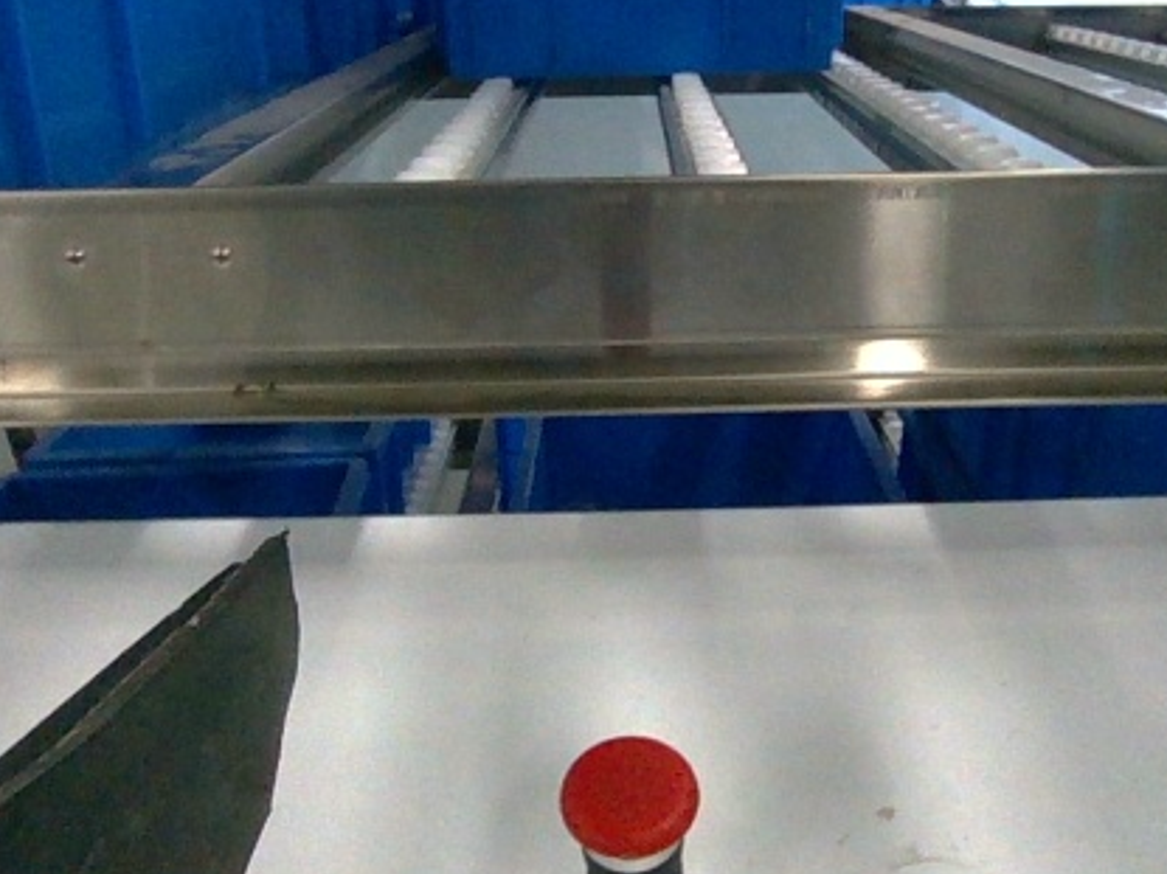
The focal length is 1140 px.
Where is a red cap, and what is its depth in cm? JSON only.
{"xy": [628, 788], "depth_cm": 30.9}
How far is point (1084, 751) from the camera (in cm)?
41.3
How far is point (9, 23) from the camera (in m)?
0.447
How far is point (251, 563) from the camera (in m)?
0.093
